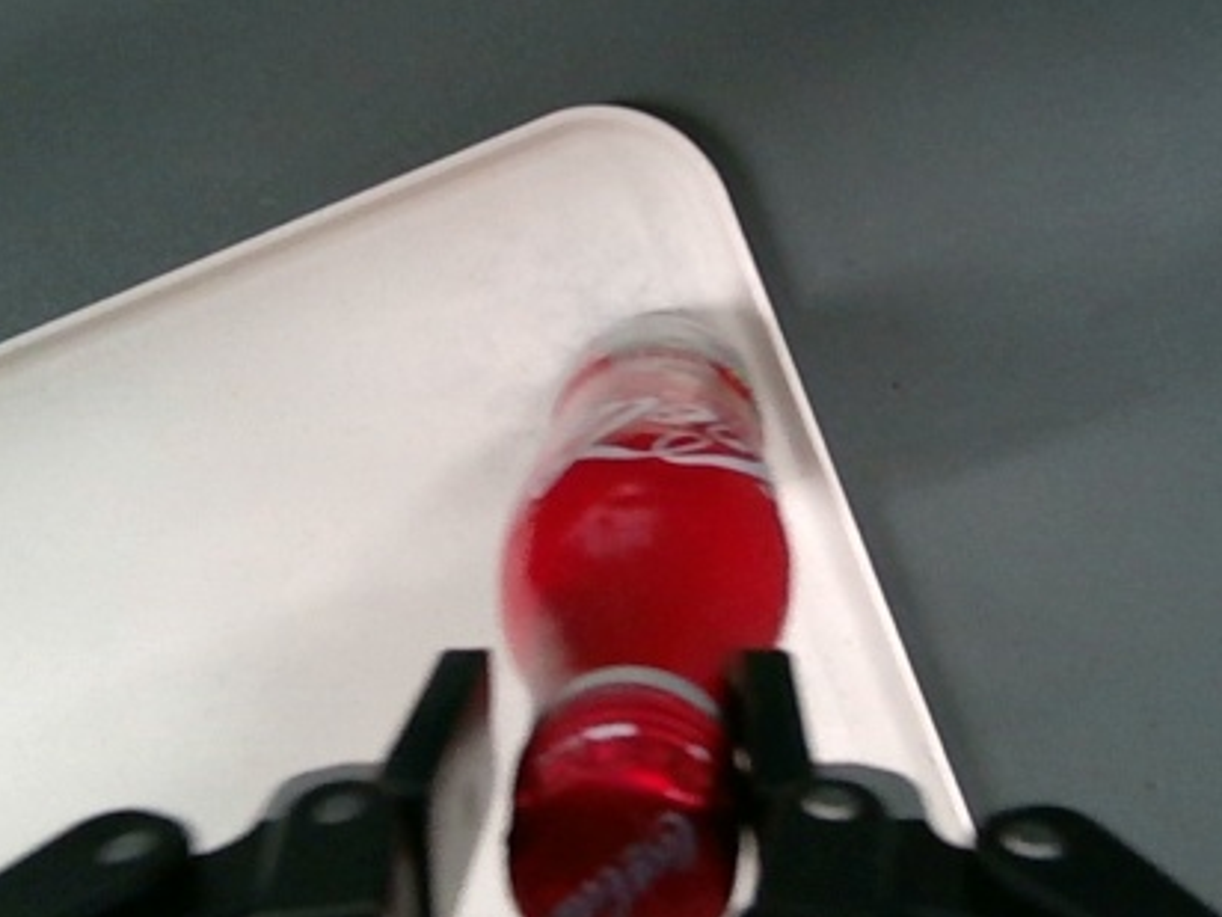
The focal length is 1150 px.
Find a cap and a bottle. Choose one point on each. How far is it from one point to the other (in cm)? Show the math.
Cap: pixel (621, 841), depth ≈ 12.4 cm
Bottle: pixel (648, 556), depth ≈ 17.4 cm
Difference across the image ≈ 2.1 cm
Depth difference = 17.4 - 12.4 = 5.0 cm
Distance = √(difference across the image² + depth difference²) = √(2.1² + 5.0²) = 5.4 cm
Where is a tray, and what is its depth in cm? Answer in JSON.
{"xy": [155, 556], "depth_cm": 31.8}
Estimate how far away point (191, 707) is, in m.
0.33
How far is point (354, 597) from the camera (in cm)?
31.8
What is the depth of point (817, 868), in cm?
9.7
